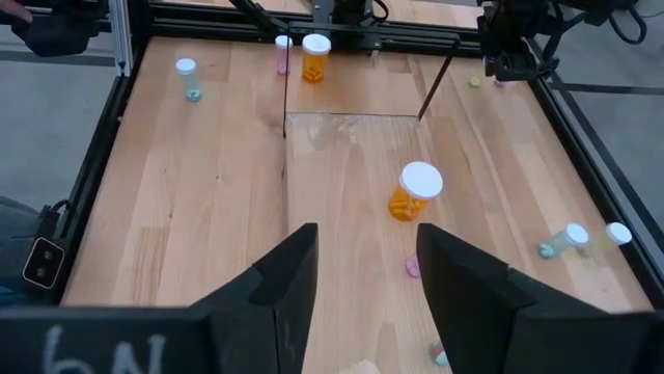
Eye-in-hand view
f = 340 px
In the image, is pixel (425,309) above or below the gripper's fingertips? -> Pixel (425,309) appears below the gripper's fingertips in the image.
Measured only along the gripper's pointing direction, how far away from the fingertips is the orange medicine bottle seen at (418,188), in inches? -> Roughly 9.3in ahead of the tips.
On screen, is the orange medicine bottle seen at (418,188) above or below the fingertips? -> In the image, the orange medicine bottle seen at (418,188) is above the fingertips.
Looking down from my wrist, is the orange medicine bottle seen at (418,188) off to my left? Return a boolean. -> False
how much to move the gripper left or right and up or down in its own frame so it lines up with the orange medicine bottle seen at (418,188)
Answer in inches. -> You'd move 3.2in to the right and 2.9in down.
